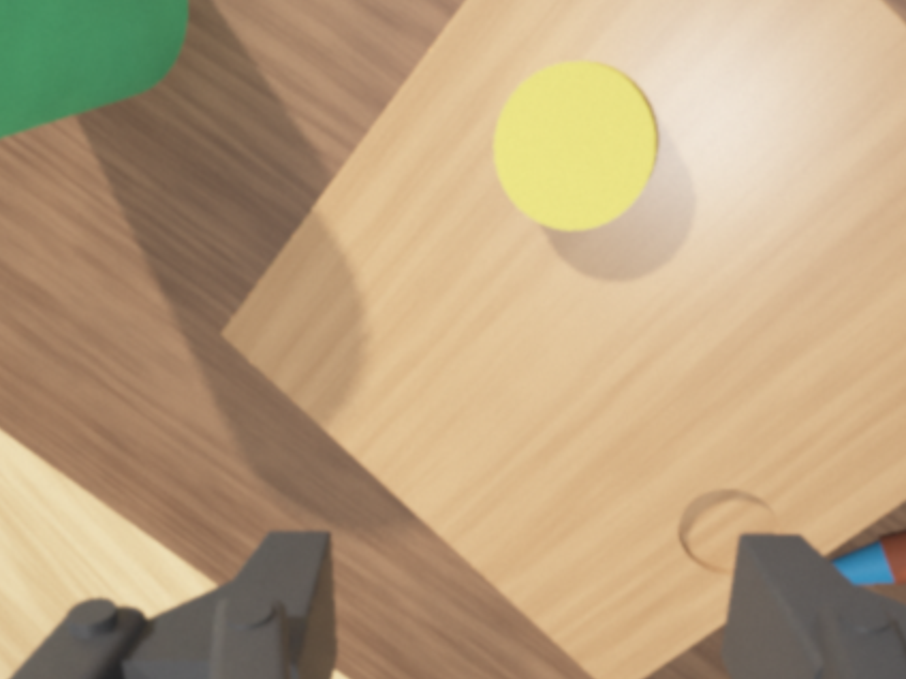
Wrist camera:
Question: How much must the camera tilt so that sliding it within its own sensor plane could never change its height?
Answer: ~24°

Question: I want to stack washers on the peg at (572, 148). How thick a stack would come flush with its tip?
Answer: ~12 millimeters

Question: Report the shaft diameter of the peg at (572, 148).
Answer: ~40 millimeters

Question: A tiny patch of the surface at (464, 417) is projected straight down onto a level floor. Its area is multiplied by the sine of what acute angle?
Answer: ~90°

